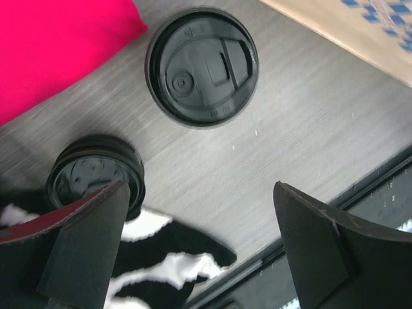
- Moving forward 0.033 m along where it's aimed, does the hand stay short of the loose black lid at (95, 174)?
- Yes.
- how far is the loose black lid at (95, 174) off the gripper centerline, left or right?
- Something like 105 mm to the left.
